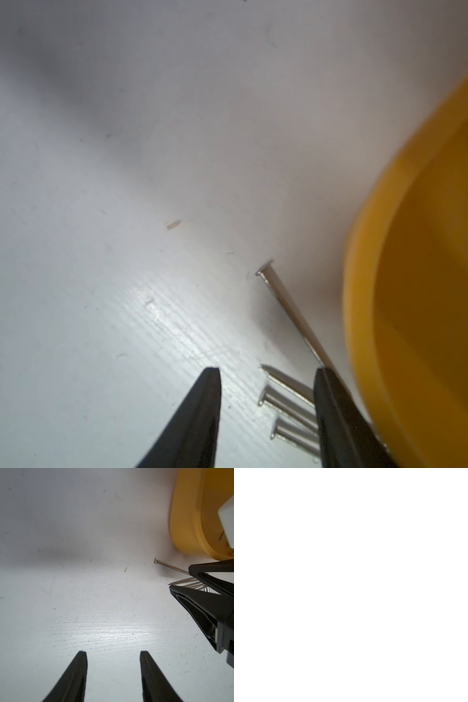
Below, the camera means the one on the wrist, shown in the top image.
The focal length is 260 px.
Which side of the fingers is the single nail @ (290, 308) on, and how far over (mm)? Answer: 10 mm to the right
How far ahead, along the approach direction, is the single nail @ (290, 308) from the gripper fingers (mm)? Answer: Around 30 mm
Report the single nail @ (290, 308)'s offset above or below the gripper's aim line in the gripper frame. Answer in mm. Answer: 5 mm up
